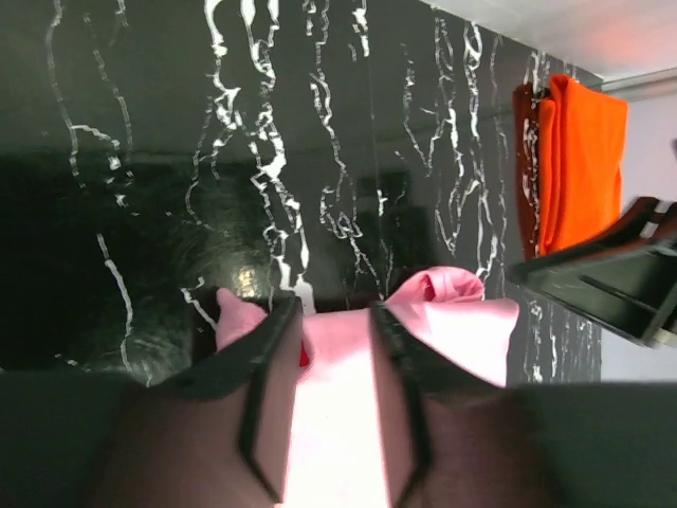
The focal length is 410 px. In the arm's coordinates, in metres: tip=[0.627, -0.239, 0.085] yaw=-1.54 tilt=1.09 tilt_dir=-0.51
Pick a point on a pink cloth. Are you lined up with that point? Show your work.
Pink cloth: at (334, 468)
Going straight down, the gripper lands at: (243, 298)
Gap right in the picture ≈ 0.043 m
Gap up in the picture ≈ -0.088 m
Picture right, in the arm's axes = (cos(yaw), sin(yaw)) = (cos(-1.54), sin(-1.54)) = (0.031, -1.000)
Picture up, in the arm's axes = (-sin(yaw), cos(yaw)) = (1.000, 0.031)
Move = gap right × picture right + gap up × picture up = 0.043 × (0.031, -1.000) + (-0.088) × (1.000, 0.031) = (-0.087, -0.046) m
Goal = tip + move = (0.627, -0.239) + (-0.087, -0.046) = (0.540, -0.285) m
Length of the move = √((-0.087)² + (-0.046)²) = 0.098 m
Lined up (within 0.02 m)? 0.098 ≥ 0.02, so no
